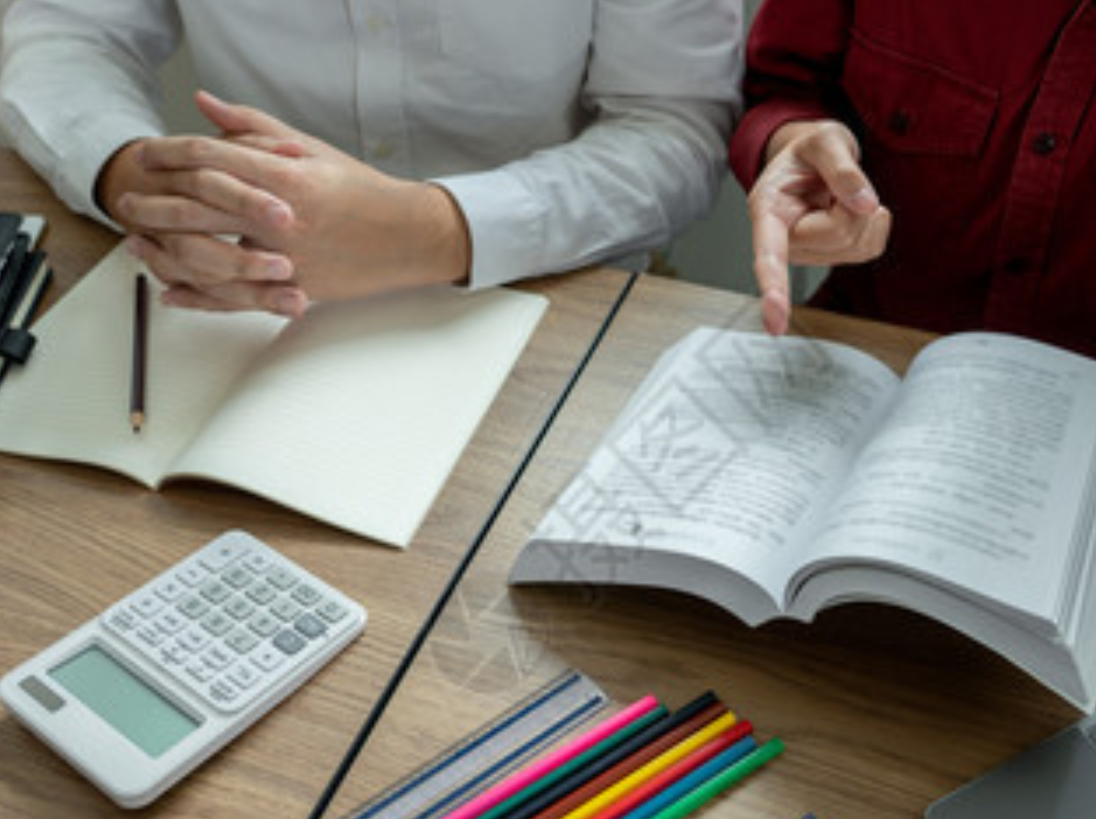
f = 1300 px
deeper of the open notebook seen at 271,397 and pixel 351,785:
the open notebook seen at 271,397
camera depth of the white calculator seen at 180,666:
60 cm
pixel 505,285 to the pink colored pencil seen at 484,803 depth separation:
28 cm
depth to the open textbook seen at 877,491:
59 cm
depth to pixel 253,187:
79 cm
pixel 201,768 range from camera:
58 cm
